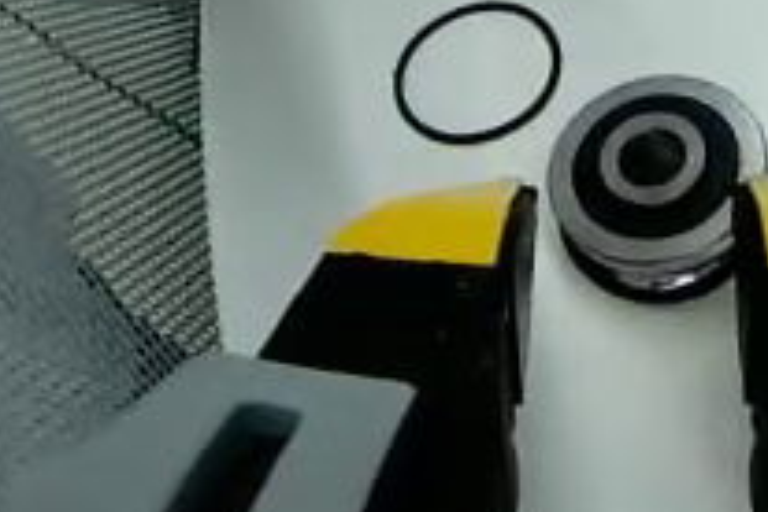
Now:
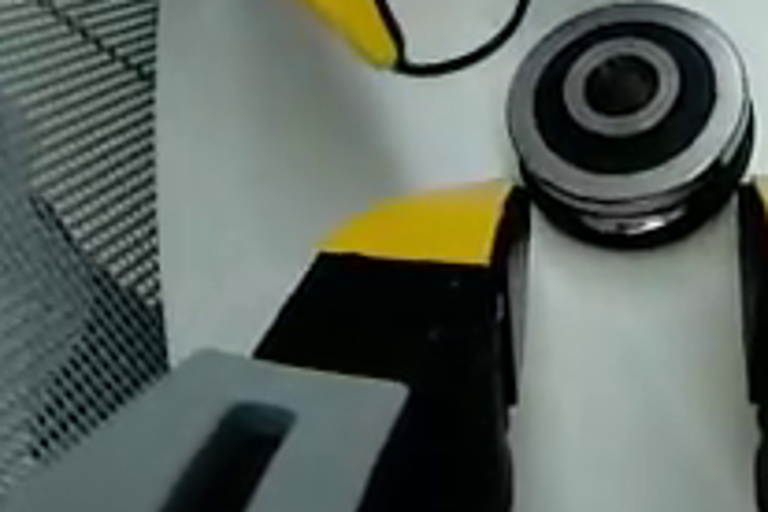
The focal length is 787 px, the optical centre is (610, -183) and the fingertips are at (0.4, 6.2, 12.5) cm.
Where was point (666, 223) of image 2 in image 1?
[692, 280]
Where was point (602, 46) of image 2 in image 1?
[635, 120]
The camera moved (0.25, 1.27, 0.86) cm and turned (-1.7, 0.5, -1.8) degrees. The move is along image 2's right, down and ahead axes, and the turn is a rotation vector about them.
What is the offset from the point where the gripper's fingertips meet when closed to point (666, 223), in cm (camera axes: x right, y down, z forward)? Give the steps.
In image 1: (692, 280)
Lens distortion: too large to triangulate
Estimated depth ~ 11.7 cm
Right of the camera ~ 0.9 cm
Down from the camera ~ 6.7 cm
From the fingertips = (right, down, depth) - fingertips = (0.9, 6.7, 11.7) - (0.4, 6.2, 12.5) = (0.5, 0.5, -0.8) cm
Would the fingertips close on that exact spot? yes
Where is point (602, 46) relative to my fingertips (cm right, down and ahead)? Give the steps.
In image 1: (635, 120)
Lens distortion: too large to triangulate
Estimated depth ~ 13.5 cm
Right of the camera ~ -0.1 cm
Down from the camera ~ 4.1 cm
From the fingertips = (right, down, depth) - fingertips = (-0.1, 4.1, 13.5) - (0.4, 6.2, 12.5) = (-0.5, -2.1, 1.0) cm
Would the fingertips close on that exact spot? no
